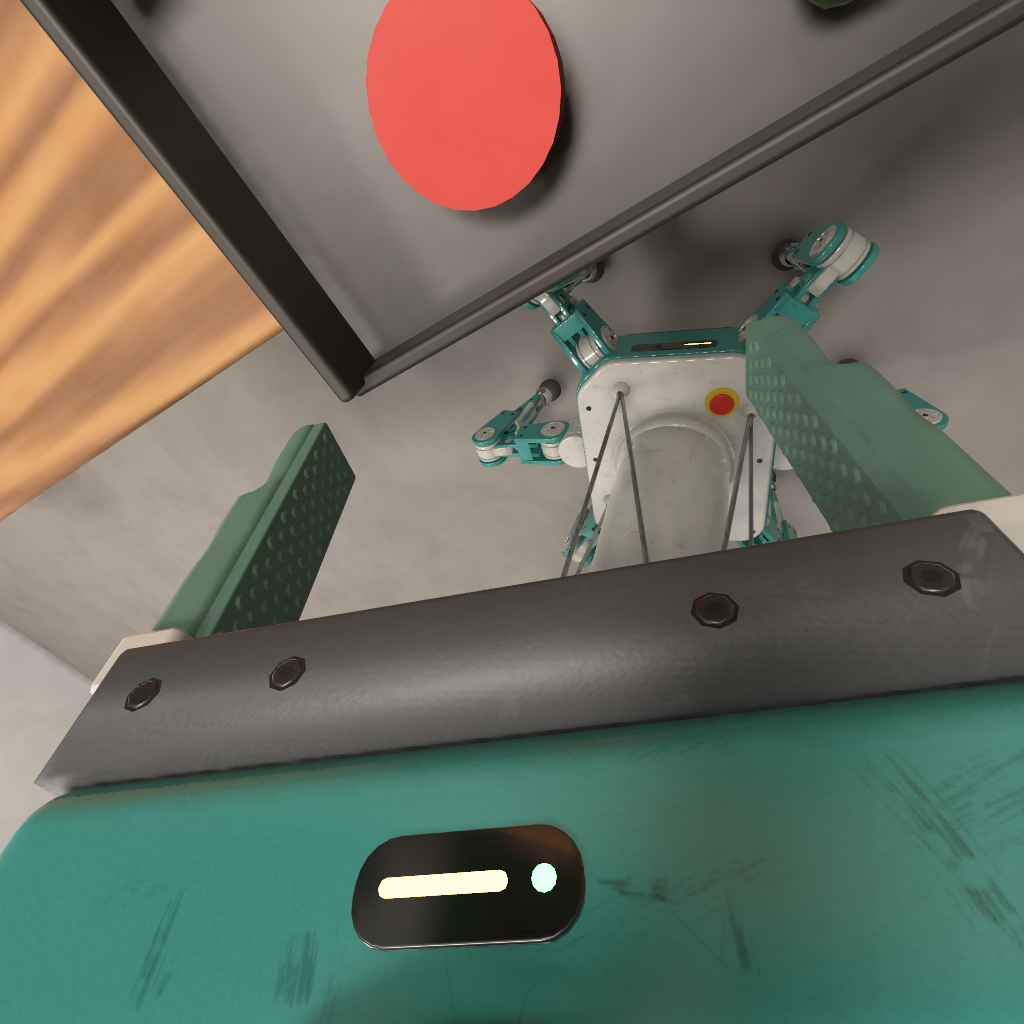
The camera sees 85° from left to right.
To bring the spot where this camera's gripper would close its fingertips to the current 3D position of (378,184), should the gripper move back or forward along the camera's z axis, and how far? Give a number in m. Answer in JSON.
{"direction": "forward", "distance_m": 0.028}

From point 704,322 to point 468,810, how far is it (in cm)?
109.8

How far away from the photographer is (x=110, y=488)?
2.008 meters

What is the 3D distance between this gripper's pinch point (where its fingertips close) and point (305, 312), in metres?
0.086

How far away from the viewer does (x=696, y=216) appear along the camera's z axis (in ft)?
2.985

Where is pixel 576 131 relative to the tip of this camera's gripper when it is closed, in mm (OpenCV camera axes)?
(14, -83, 12)

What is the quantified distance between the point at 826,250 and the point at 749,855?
80.6 centimetres

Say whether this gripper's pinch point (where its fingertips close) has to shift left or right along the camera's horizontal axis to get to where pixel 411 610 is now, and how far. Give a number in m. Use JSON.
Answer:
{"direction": "left", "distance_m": 0.018}

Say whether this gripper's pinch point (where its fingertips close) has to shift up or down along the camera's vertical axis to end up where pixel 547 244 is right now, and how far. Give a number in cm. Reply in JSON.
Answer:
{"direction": "up", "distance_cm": 5.9}

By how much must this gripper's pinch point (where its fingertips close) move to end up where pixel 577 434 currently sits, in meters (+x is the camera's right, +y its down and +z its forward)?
(0.108, -0.105, 0.805)

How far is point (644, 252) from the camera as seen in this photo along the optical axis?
3.178 ft

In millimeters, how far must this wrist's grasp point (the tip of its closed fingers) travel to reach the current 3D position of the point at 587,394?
742

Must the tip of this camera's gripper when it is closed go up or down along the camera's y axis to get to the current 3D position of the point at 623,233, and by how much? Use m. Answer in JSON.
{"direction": "up", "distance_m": 0.050}

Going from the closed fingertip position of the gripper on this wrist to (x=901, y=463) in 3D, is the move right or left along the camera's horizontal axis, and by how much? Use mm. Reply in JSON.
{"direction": "right", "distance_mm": 54}

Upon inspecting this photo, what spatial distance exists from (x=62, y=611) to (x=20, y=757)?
44.49 inches

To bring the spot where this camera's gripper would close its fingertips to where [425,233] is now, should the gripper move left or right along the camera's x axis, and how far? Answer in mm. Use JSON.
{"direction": "left", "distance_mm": 34}

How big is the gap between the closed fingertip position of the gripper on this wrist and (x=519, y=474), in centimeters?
124.5

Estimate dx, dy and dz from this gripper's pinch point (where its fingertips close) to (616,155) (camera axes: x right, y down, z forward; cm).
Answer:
(2.6, -7.7, 1.4)

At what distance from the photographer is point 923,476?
0.267ft

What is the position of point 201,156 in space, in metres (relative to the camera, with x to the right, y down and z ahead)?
(-0.091, -0.104, 0.163)
